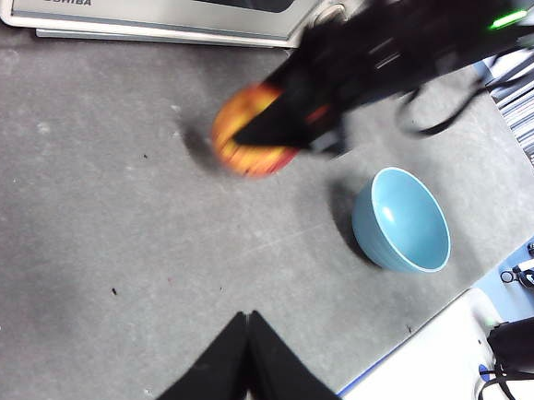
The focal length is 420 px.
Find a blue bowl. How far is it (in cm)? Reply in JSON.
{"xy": [400, 229], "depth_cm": 50.7}
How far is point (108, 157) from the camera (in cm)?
34.4
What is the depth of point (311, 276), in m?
0.415
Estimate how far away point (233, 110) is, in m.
0.343
